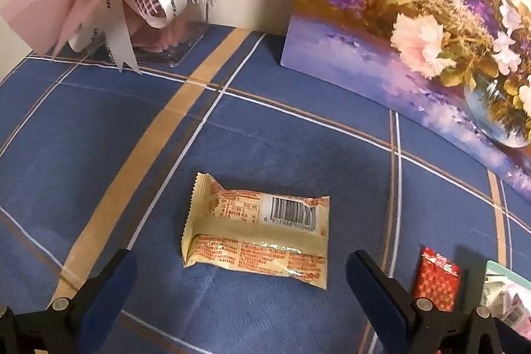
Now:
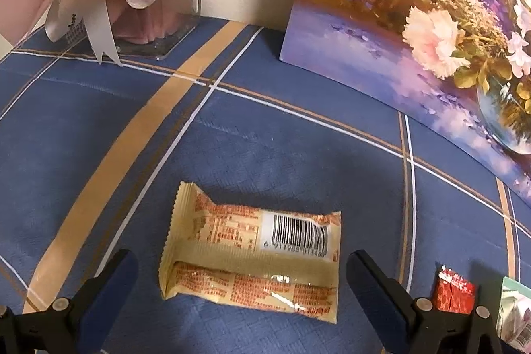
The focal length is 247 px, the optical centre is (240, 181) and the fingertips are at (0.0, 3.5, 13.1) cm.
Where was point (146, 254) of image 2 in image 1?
[169, 231]
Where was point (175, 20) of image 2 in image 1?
[186, 29]
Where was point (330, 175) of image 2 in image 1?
[323, 167]
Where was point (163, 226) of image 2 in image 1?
[184, 208]
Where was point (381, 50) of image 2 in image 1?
[371, 55]
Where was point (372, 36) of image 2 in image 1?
[363, 42]
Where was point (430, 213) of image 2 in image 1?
[416, 200]
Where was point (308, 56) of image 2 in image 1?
[306, 62]
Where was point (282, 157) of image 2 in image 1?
[282, 152]
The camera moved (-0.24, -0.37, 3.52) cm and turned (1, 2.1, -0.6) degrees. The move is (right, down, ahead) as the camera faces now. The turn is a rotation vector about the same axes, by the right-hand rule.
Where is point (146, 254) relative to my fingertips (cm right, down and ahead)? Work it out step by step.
Same point in image 1: (169, 231)
Lens distortion: too large to triangulate
Depth ≈ 13.7 cm
Right of the camera ≈ -5.7 cm
Down from the camera ≈ 4.4 cm
From the fingertips = (right, down, depth) − fingertips = (-5.7, 4.4, 13.7) − (0.0, 3.5, 13.1) = (-5.7, 0.9, 0.6) cm
If I closed now, would that point be between the fingertips? no
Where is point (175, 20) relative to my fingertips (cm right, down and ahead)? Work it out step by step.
Same point in image 1: (186, 29)
Lens distortion: too large to triangulate
Depth ≈ 23.0 cm
Right of the camera ≈ -7.3 cm
Down from the camera ≈ -18.2 cm
From the fingertips = (right, down, depth) − fingertips = (-7.3, -18.2, 23.0) − (0.0, 3.5, 13.1) = (-7.3, -21.7, 9.9) cm
If I closed now, would that point be between the fingertips? no
